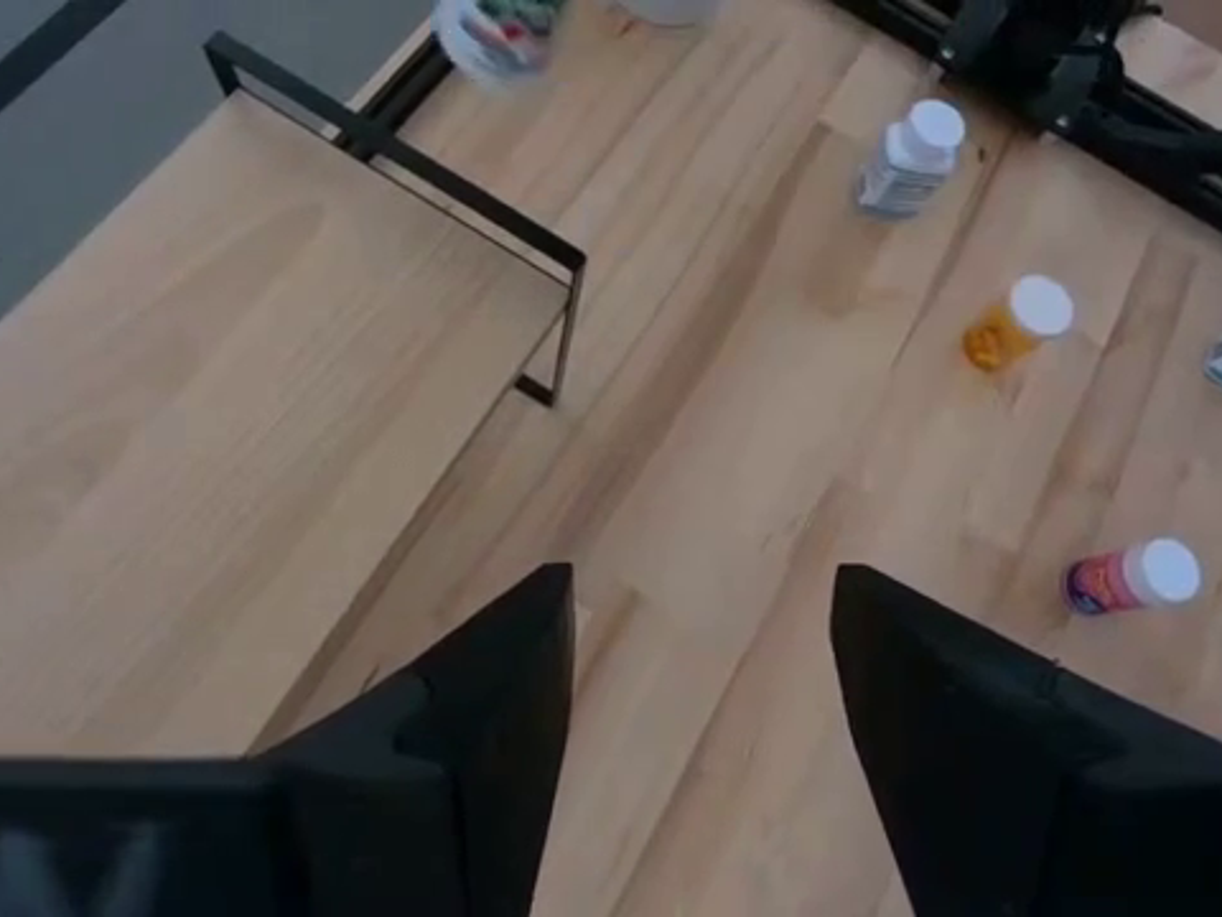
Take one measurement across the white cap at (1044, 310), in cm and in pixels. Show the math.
Real size ≈ 4.3 cm
Endpoints: (1017, 283), (1064, 330)
Apparent size = √((1064 − 1017)² + (330 − 283)²) = 66 px
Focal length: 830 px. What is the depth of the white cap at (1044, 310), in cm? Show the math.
Distance from the camera = focal length × real size ÷ apparent size = 830 × 4.3 ÷ 66 = 54.1 cm
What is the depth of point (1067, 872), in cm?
6.0
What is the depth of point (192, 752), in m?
0.32
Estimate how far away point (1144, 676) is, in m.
0.55
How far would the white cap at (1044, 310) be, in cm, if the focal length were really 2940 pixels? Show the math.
Distance from the camera = focal length × real size ÷ apparent size = 2940 × 4.3 ÷ 66 = 191.5 cm
